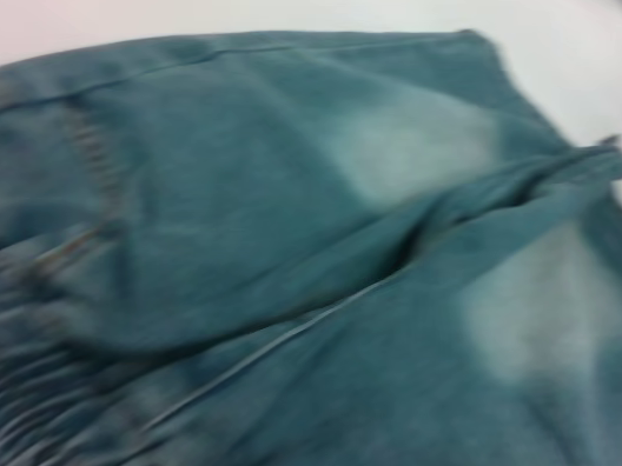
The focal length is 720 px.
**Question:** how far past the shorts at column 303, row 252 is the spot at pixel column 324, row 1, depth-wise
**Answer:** About 0.165 m

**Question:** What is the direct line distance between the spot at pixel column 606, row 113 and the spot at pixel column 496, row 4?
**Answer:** About 0.141 m

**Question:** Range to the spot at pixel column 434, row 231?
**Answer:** About 0.369 m

